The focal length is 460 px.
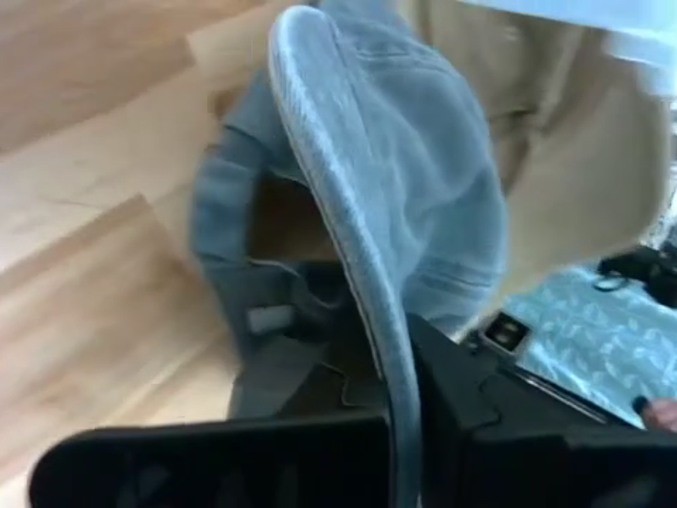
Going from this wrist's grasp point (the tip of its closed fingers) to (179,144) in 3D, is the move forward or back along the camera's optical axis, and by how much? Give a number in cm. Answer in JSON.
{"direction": "forward", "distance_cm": 7.1}

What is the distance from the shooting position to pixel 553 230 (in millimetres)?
266

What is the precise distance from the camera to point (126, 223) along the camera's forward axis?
0.581ft

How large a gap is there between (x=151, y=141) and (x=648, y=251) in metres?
0.904

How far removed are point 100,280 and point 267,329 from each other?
2.94 inches

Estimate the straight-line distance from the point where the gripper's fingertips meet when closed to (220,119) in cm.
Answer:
12.5

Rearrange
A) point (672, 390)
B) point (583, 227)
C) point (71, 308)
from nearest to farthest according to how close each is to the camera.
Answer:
point (71, 308), point (583, 227), point (672, 390)

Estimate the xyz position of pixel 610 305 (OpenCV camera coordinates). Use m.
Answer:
(1.508, 0.285, 2.423)

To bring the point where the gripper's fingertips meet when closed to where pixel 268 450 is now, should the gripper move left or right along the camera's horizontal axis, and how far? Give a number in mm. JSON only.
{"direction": "left", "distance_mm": 23}

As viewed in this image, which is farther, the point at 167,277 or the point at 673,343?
the point at 673,343

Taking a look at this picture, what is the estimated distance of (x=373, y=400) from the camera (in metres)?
0.064

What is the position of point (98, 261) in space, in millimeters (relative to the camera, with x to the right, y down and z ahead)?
(-89, 3, 175)

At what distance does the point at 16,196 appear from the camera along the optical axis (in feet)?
0.489

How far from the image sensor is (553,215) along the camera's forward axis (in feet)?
0.859

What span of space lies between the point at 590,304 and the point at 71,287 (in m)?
2.766

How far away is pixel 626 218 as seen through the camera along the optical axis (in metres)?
0.245

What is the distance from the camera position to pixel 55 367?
0.181 m

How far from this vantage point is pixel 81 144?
156 mm

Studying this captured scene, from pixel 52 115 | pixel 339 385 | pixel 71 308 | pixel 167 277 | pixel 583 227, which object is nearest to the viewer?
pixel 339 385

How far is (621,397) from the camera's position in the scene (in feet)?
6.920

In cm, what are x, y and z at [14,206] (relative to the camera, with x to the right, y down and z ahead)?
(-10.2, -1.5, 15.0)

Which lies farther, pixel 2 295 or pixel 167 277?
pixel 167 277

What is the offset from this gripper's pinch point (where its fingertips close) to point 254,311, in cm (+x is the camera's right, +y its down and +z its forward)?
(-4.4, -0.1, 4.2)

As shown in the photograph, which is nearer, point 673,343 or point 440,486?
point 440,486

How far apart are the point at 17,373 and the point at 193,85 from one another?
0.123 m

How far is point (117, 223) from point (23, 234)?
29mm

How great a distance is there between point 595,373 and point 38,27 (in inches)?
102.30
